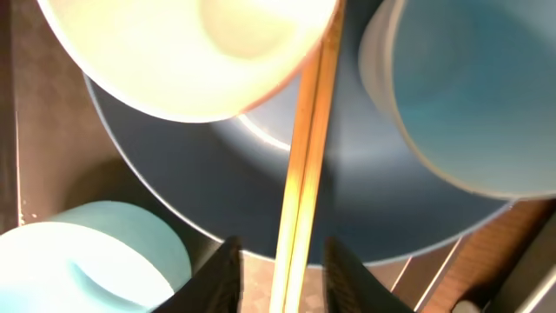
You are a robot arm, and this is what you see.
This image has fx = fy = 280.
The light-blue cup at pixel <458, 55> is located 13.0 cm from the end effector's fingertips.
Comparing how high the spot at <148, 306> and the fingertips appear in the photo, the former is lower.
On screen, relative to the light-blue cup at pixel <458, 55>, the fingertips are lower.
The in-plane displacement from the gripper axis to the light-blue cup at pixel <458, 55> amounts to 8.9 cm to the right and 5.9 cm up.
